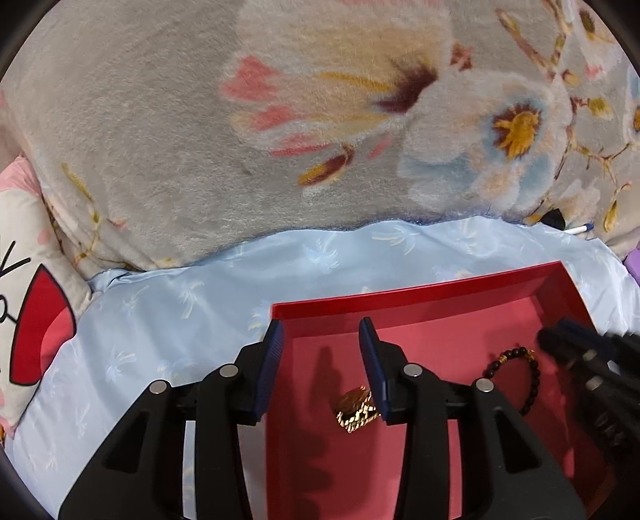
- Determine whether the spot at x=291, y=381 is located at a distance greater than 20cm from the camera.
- No
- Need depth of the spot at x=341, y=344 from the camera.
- 17.6cm
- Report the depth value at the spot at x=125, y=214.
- 21.9cm
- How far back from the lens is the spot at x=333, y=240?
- 25.6cm
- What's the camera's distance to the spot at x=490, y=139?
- 17.0cm
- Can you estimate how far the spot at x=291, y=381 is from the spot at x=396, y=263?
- 14.0cm
